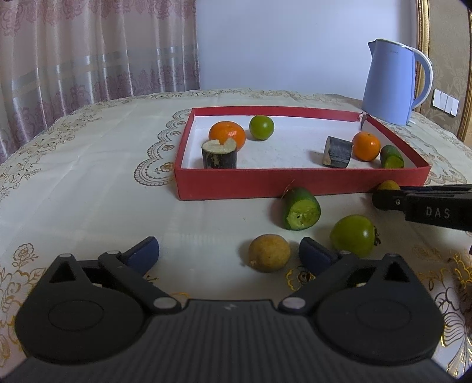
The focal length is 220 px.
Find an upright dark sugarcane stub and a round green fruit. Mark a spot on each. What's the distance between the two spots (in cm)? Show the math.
Upright dark sugarcane stub: pixel (219, 155), depth ≈ 19.8 cm
Round green fruit: pixel (261, 127), depth ≈ 27.8 cm
Difference across the image ≈ 7.0 cm
Depth difference = 27.8 − 19.8 = 8.0 cm
Straight-line distance = √(difference across the image² + depth difference²) = √(7.0² + 8.0²) = 10.6 cm
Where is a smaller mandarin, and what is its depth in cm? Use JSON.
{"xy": [366, 146], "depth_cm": 24.7}
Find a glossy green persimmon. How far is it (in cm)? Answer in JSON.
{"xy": [353, 235], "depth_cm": 12.9}
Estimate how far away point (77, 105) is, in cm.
65.1
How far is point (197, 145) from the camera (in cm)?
28.1
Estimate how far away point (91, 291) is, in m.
0.057
